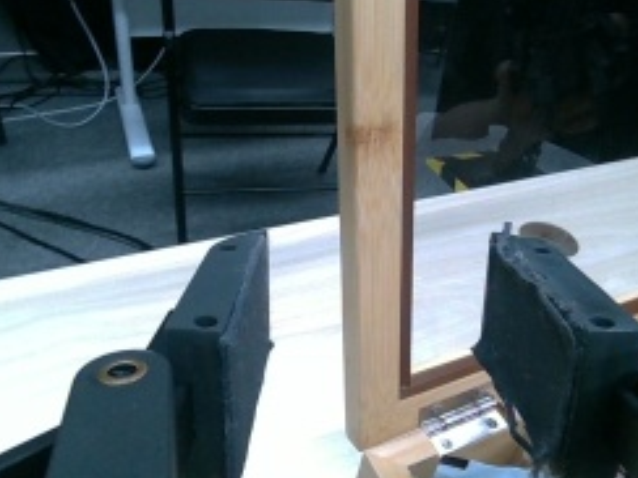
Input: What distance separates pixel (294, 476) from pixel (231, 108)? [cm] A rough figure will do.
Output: Approximately 95 centimeters.
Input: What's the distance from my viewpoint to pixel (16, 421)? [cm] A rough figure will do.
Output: Approximately 29 centimeters.
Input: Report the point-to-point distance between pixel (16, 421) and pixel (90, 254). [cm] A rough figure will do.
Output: Approximately 111 centimeters.
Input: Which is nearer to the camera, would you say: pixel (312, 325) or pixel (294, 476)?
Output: Pixel (294, 476).
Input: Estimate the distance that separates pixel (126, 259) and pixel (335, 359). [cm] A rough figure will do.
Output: Approximately 16 centimeters.
